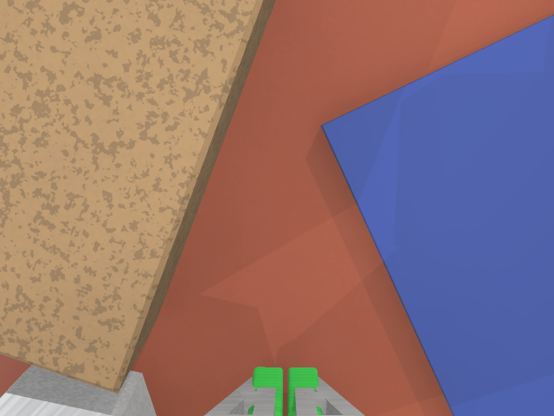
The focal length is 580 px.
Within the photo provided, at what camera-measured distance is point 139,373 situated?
0.110 m

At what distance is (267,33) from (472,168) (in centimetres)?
4.4

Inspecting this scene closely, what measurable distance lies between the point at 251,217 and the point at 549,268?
0.183ft

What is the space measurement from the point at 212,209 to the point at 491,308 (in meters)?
0.055

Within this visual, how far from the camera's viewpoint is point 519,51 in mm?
101

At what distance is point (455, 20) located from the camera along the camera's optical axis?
0.338 ft

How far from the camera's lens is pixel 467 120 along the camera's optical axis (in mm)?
102

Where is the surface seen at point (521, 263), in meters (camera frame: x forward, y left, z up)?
(0.106, -0.045, -0.010)

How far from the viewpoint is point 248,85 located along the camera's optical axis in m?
0.104

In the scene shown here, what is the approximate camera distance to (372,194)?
0.340 ft

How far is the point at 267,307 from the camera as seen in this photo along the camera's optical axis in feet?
0.360

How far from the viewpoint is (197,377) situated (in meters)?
0.112

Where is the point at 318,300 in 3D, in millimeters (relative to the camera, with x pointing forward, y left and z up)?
(110, -8, -17)
